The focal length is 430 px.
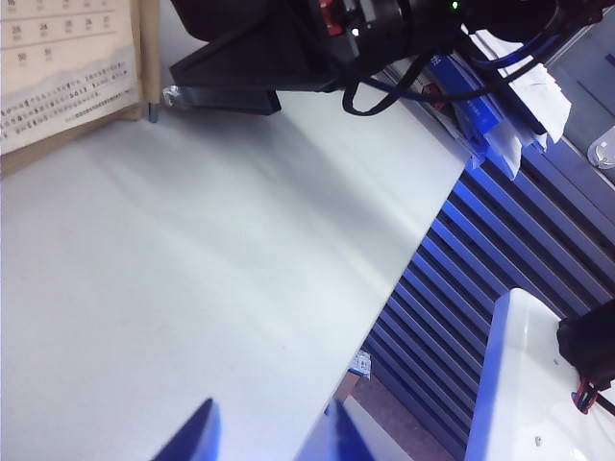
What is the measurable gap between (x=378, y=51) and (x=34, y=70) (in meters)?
0.19

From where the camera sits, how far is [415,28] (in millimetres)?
276

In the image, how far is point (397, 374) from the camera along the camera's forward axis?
3.872ft

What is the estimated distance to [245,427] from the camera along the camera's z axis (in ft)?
0.69

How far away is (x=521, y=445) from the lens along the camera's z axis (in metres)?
0.31

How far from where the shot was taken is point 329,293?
29.5cm

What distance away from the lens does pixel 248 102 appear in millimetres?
304

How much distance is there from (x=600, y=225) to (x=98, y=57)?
0.86 meters

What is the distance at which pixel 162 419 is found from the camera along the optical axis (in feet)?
0.63

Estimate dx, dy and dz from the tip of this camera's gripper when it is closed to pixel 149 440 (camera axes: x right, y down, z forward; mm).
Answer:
(-60, 50, 89)

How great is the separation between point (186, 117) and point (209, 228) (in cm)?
10.0

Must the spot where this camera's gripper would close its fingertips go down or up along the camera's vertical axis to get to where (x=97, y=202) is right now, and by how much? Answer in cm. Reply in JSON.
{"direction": "up", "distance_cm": 5.4}

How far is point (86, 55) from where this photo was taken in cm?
22.2

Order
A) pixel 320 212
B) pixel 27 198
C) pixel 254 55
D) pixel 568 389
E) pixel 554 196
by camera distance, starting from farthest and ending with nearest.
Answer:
pixel 554 196 → pixel 568 389 → pixel 320 212 → pixel 254 55 → pixel 27 198

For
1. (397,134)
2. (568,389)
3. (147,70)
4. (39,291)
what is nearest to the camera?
(39,291)

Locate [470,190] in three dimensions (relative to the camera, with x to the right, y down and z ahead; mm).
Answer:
(320, -85, 905)

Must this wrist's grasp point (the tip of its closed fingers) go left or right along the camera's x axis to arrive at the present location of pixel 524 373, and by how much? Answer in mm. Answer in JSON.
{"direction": "right", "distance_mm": 181}

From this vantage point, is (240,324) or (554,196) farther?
(554,196)

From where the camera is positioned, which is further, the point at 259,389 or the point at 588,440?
the point at 588,440

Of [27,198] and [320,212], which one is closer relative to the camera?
[27,198]

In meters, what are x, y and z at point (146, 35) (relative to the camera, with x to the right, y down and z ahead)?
(-0.100, -0.117, 0.260)

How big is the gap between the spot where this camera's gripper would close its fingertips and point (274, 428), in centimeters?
13.7

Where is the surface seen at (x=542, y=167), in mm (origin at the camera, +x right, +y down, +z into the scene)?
(426, -120, 823)

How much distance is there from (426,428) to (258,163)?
1097 mm

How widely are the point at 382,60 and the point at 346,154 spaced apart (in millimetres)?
147

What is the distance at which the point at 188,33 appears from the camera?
372 millimetres

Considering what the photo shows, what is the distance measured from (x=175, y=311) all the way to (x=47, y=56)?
0.441 feet
